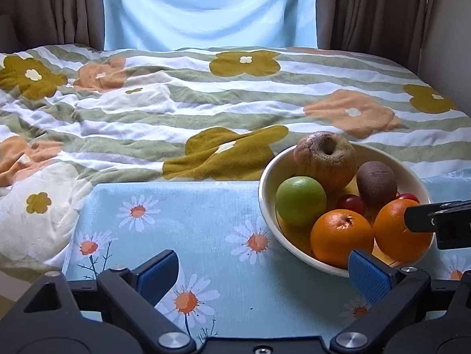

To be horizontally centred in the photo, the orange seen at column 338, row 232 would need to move left.
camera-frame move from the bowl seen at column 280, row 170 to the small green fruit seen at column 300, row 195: 1.6 cm right, 2.7 cm down and 5.8 cm back
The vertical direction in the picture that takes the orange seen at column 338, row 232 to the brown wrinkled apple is up.
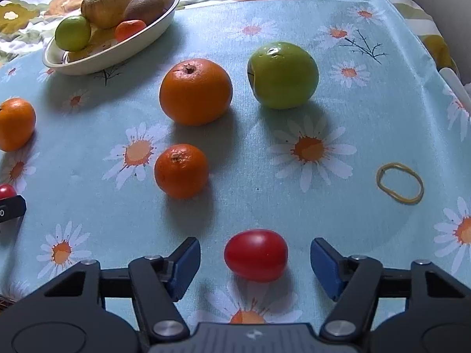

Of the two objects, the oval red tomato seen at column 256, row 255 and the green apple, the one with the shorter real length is the oval red tomato.
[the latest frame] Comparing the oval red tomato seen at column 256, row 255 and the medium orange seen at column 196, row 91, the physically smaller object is the oval red tomato.
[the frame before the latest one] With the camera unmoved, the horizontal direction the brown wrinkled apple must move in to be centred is left.
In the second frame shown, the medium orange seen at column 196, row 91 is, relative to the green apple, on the left.
